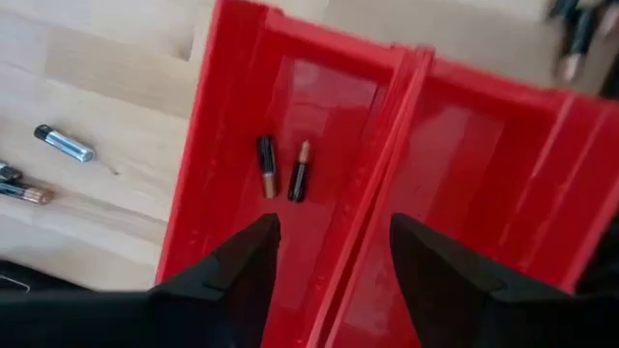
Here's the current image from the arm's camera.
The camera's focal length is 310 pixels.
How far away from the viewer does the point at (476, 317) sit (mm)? The camera sees the point at (476, 317) at a depth of 62 millimeters.
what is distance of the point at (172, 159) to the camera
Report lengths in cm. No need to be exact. Measured from the camera, the point at (172, 159) is 27 centimeters away.
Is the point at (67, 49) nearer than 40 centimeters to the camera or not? yes
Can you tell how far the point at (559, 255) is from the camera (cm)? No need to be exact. The range from the camera to the point at (559, 255) is 16 centimeters.
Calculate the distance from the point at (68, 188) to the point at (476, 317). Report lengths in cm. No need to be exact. The Euclidean distance from the point at (68, 188) to the point at (476, 317) measures 35 centimeters.
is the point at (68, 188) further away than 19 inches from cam no
